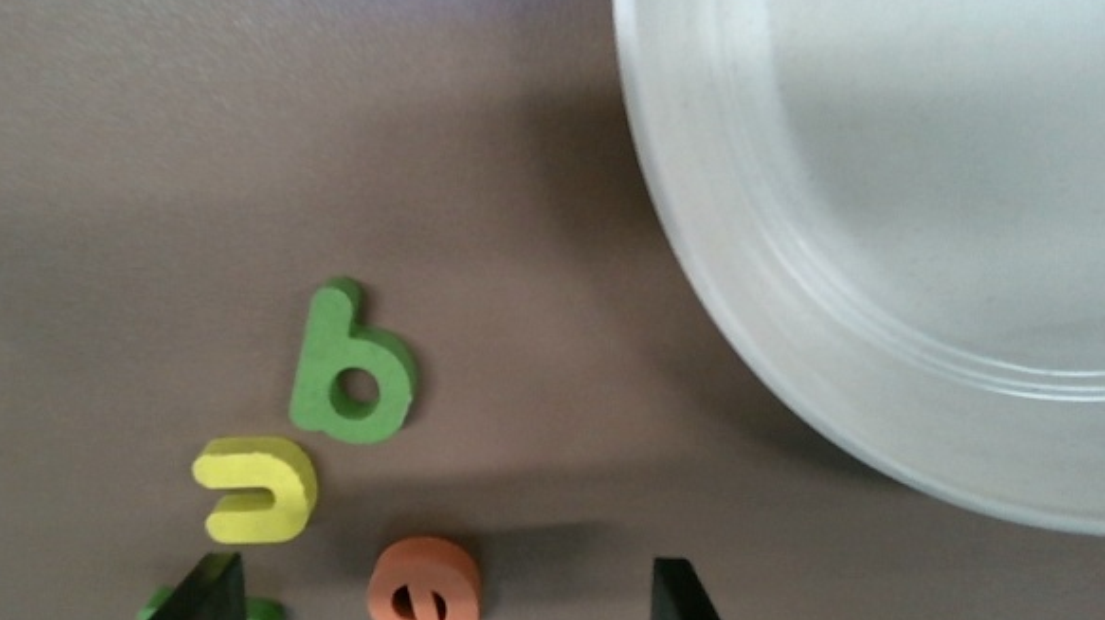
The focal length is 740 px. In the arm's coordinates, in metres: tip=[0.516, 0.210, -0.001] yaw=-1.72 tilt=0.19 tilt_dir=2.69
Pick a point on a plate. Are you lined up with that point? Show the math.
Plate: pixel (863, 38)
Where the gripper would land: (454, 579)
Gap right in the image ≈ 0.074 m
Gap up in the image ≈ 0.112 m
Image right, in the arm's axes = (cos(yaw), sin(yaw)) = (cos(-1.72), sin(-1.72)) = (-0.149, -0.989)
Image up, in the arm's axes = (-sin(yaw), cos(yaw)) = (0.989, -0.149)
Move = gap right × image right + gap up × image up = 0.074 × (-0.149, -0.989) + 0.112 × (0.989, -0.149) = (0.100, -0.090) m
New position = tip + move = (0.516, 0.210) + (0.100, -0.090) = (0.616, 0.120) m
Length of the move = √(0.100² + (-0.090)²) = 0.135 m
Lined up (within 0.02 m)? 0.135 ≥ 0.02, so no
